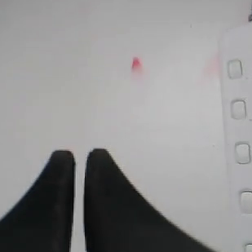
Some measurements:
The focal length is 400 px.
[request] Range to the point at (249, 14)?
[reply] about 18 inches
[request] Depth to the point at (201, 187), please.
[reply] about 16 inches
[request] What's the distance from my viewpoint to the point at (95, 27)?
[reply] about 22 inches
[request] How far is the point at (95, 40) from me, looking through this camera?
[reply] about 22 inches
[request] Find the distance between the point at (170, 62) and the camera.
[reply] about 19 inches
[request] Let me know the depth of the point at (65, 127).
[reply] about 21 inches
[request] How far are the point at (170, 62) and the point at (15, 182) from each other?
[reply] about 10 inches
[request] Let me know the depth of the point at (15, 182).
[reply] about 21 inches
